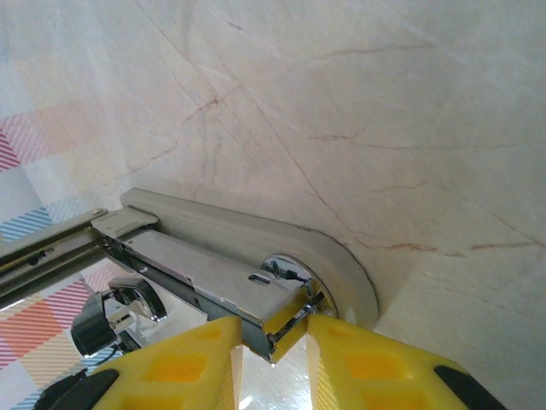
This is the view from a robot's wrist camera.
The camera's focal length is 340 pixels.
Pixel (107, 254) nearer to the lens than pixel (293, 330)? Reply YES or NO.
NO
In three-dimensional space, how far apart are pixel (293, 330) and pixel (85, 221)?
about 0.134 m
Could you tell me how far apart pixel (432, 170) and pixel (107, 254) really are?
about 0.160 m
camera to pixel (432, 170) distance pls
about 0.061 m
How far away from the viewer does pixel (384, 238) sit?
about 0.076 m
